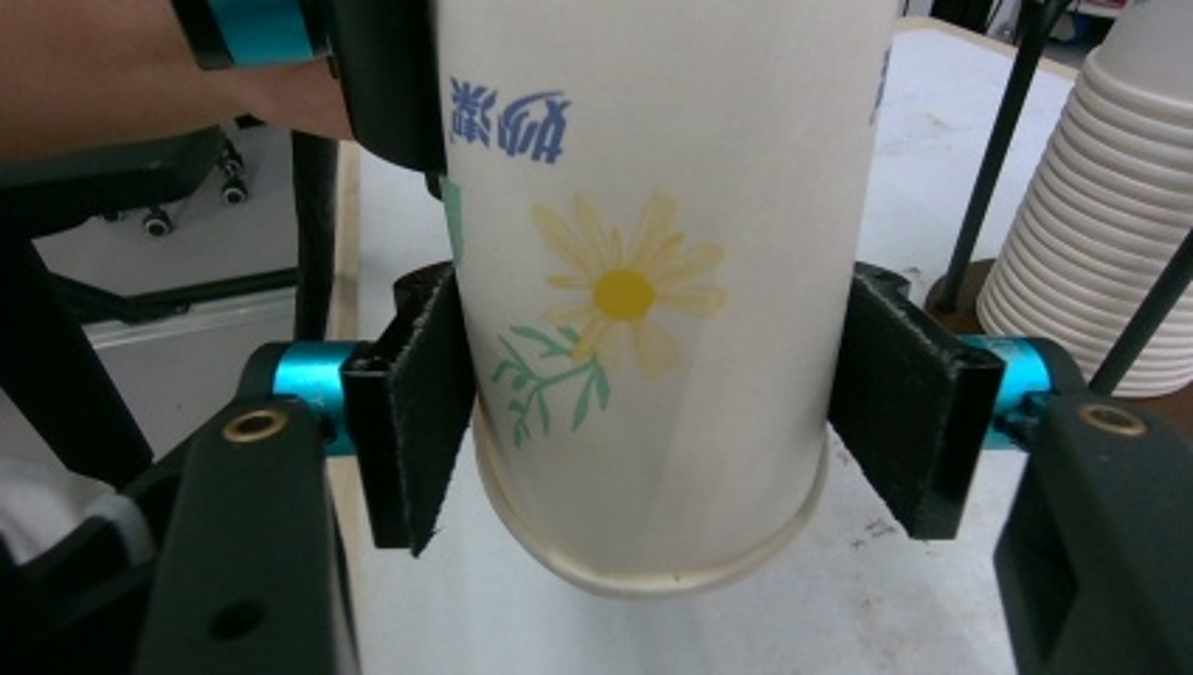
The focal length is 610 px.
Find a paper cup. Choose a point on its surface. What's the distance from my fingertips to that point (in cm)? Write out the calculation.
Where the fingertips would meet: at (643, 383), depth ≈ 11.2 cm
Paper cup: at (659, 122), depth ≈ 6.6 cm
Forward = object depth − fingertip depth = 6.6 − 11.2 = -4.6 cm
Right of the fingertips ≈ -0.2 cm
Down from the fingertips ≈ -3.2 cm
Straight-line distance = √(forward² + right² + down²) = √((-4.6)² + (-0.2)² + (-3.2)²) = 5.6 cm
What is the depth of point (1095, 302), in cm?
19.4
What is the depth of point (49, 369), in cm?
39.0
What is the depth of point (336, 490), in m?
0.221
